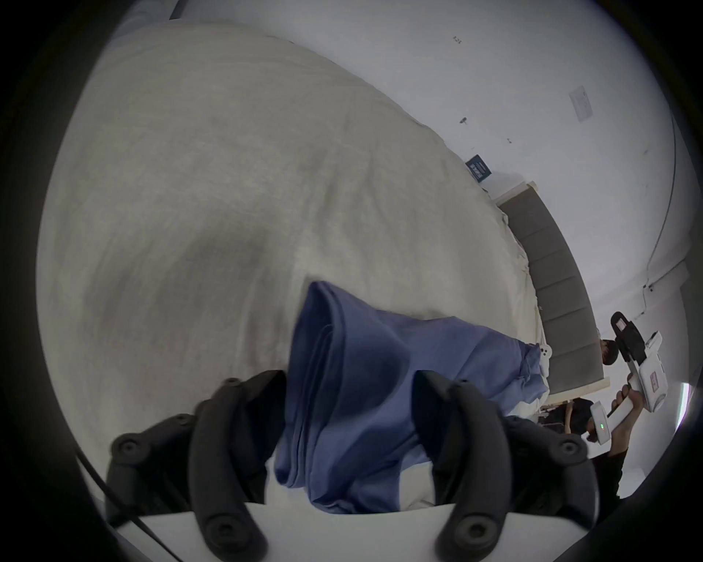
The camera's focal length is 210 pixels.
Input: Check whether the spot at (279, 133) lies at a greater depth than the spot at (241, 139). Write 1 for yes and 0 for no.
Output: 1
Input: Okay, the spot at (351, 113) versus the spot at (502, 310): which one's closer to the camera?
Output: The nearer one is the spot at (351, 113).
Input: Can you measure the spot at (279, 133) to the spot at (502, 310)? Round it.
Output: Best guess: 20 inches.
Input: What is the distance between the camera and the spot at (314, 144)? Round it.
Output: About 7 inches from the camera.
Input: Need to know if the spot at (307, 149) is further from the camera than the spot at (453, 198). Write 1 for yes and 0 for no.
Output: 0
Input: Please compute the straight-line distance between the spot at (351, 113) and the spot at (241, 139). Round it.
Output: roughly 9 inches
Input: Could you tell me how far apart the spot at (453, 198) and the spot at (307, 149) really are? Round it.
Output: About 14 inches.
